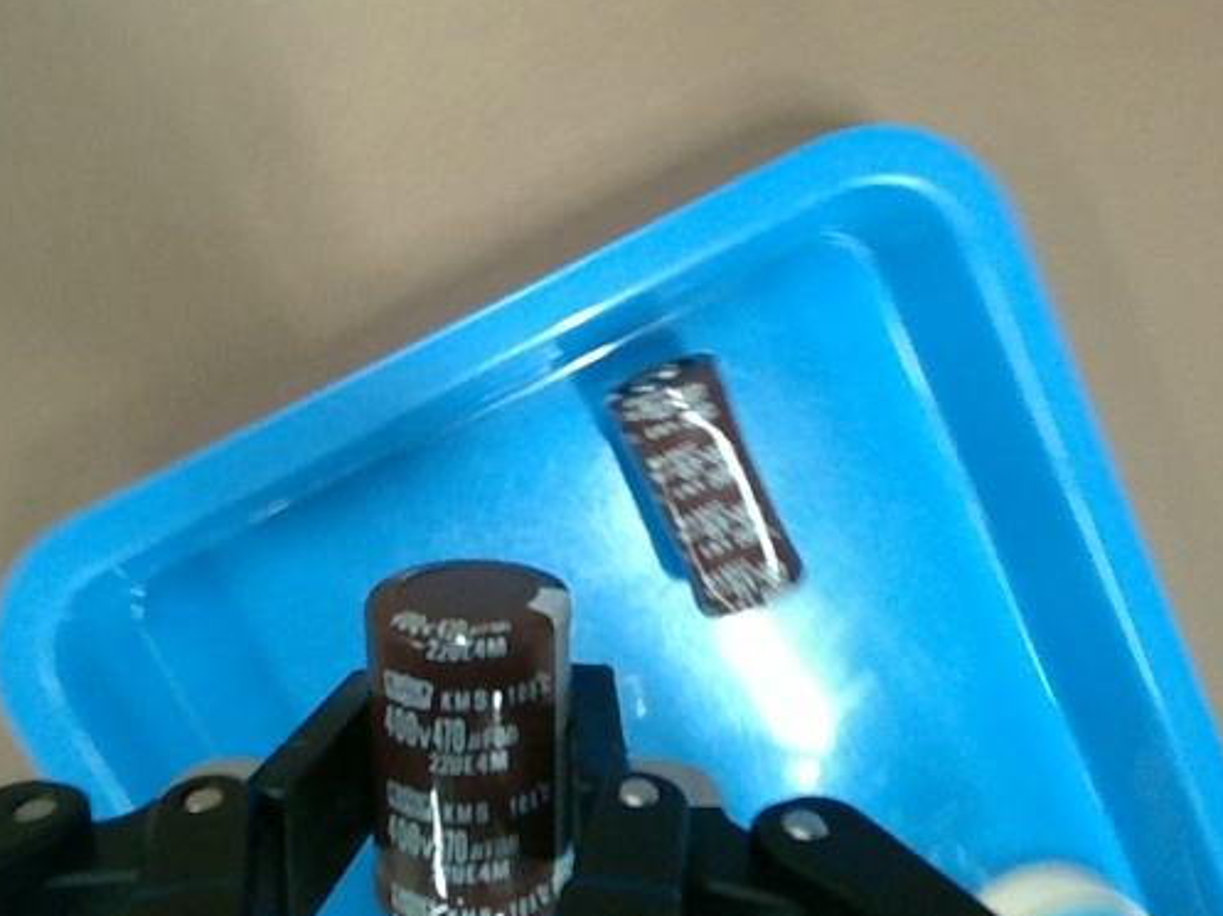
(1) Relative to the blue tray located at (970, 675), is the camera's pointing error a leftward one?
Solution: yes
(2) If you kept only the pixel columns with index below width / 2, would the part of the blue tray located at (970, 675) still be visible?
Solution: no
